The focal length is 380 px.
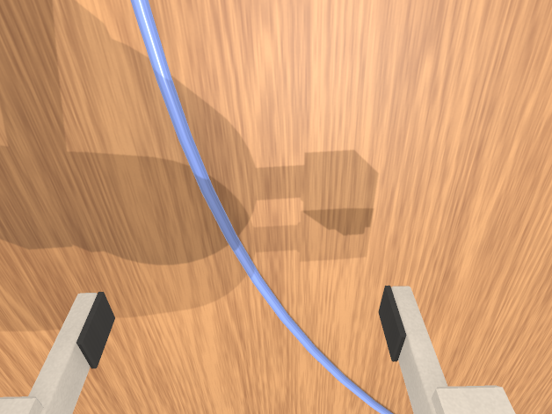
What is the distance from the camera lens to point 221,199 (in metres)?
0.144

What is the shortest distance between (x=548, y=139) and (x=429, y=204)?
0.046m

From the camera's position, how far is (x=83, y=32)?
0.108 meters

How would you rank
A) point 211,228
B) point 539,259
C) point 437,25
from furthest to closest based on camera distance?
point 539,259 → point 211,228 → point 437,25

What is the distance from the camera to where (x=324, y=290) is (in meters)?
0.178

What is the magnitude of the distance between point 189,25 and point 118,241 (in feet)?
0.286

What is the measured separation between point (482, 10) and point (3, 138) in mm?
153

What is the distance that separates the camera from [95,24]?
107mm

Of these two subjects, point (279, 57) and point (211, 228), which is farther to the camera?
point (211, 228)

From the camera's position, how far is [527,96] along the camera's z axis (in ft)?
0.423

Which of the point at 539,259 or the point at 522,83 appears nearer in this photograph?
the point at 522,83

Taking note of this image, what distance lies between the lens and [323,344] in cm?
20.3

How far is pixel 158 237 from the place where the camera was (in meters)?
0.153

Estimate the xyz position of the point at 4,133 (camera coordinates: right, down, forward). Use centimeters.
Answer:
(-8.7, -2.4, 12.3)

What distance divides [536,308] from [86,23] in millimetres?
232

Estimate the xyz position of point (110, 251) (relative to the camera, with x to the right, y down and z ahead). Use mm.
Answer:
(-67, 18, 155)

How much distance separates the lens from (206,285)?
17.1cm

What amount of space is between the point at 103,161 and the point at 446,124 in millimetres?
119

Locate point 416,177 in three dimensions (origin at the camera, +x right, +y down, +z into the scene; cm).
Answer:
(5.3, -1.1, 14.5)

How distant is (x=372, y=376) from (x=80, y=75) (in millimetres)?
211

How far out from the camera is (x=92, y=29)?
0.108 meters

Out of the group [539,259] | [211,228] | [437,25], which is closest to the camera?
[437,25]

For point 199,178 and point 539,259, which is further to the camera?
point 539,259
